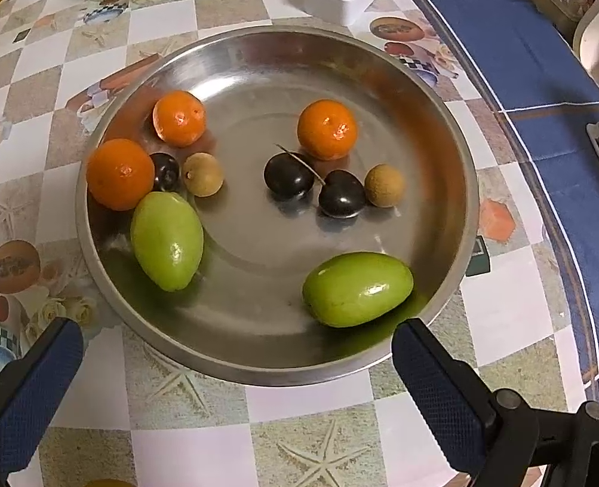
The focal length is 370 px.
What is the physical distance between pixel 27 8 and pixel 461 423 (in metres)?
0.572

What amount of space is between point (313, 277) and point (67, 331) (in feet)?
0.383

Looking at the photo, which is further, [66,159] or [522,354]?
[66,159]

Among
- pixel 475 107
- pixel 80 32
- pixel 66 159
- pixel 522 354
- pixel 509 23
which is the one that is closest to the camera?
pixel 522 354

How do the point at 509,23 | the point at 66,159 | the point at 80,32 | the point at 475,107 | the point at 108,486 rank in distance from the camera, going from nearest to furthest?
1. the point at 108,486
2. the point at 66,159
3. the point at 475,107
4. the point at 80,32
5. the point at 509,23

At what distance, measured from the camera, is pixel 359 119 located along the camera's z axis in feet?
0.796

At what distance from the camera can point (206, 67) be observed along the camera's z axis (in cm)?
23.5

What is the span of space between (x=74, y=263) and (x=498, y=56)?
39.8 cm

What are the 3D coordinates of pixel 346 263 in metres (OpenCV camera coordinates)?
(0.023, 0.010, 0.178)

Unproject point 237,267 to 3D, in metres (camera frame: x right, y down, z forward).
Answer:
(-0.035, 0.014, 0.206)

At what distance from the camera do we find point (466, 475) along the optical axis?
164 millimetres

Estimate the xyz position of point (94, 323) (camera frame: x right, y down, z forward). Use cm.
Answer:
(-11.8, 5.0, 18.8)

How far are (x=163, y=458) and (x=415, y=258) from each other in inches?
7.05

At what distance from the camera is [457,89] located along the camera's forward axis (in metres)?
0.261

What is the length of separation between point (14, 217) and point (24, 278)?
0.171 ft

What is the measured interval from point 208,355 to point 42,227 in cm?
15.7

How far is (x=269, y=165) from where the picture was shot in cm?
20.7

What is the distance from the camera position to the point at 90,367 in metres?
0.179

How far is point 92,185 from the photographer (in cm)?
17.3

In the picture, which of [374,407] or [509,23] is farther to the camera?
[509,23]

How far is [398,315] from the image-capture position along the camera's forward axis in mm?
178

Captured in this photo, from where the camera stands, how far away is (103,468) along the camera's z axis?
15.7 cm
